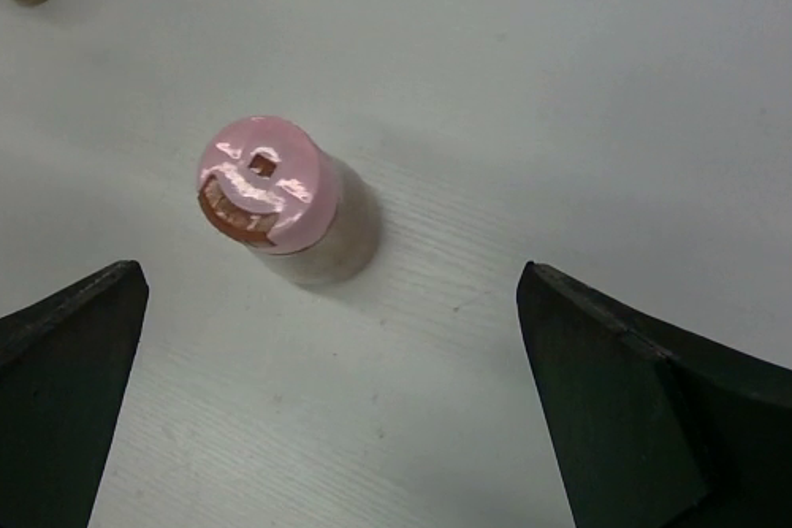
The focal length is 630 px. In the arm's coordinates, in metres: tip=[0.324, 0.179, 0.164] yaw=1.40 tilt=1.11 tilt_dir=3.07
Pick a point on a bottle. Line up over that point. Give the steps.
Bottle: at (285, 198)
Going straight down, the gripper lands at: (397, 310)
Gap right in the image ≈ -0.027 m
Gap up in the image ≈ 0.033 m
Image right, in the arm's axes = (cos(yaw), sin(yaw)) = (cos(1.40), sin(1.40)) = (0.170, 0.985)
Image up, in the arm's axes = (-sin(yaw), cos(yaw)) = (-0.985, 0.170)
Move = gap right × image right + gap up × image up = -0.027 × (0.170, 0.985) + 0.033 × (-0.985, 0.170) = (-0.037, -0.021) m
New position = tip + move = (0.324, 0.179) + (-0.037, -0.021) = (0.287, 0.158) m
Length of the move = √((-0.037)² + (-0.021)²) = 0.043 m
Lined up before the move (within 0.02 m)? 0.043 ≥ 0.02, so no
